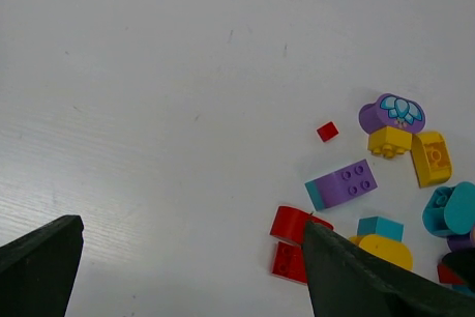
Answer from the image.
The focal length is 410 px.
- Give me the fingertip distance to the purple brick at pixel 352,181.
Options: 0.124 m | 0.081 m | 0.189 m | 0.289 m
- 0.289 m
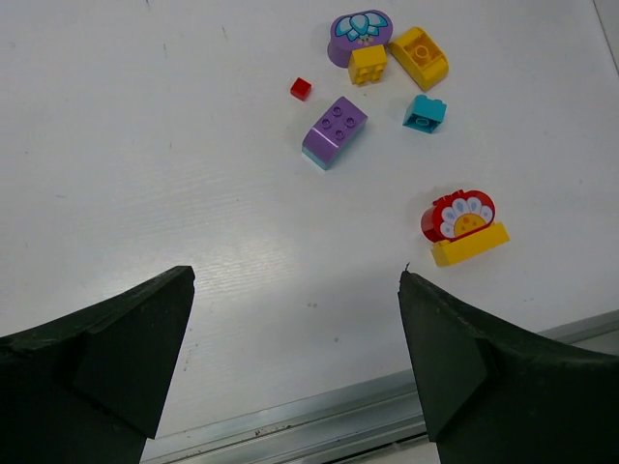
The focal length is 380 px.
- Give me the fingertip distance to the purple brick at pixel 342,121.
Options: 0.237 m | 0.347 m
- 0.237 m
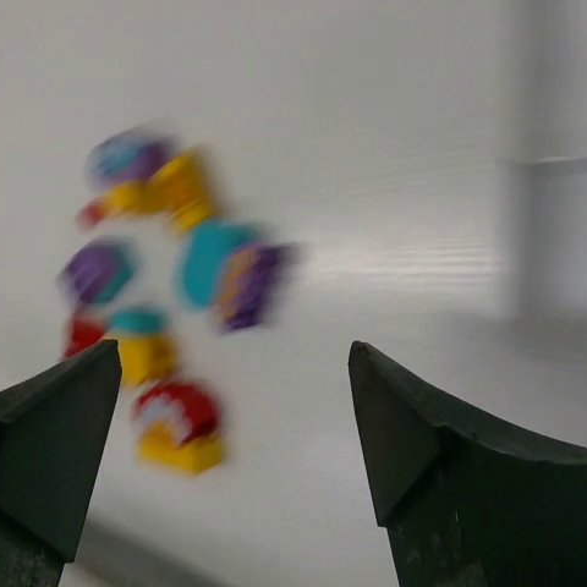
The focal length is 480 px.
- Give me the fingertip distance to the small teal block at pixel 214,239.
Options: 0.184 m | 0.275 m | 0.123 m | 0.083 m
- 0.184 m
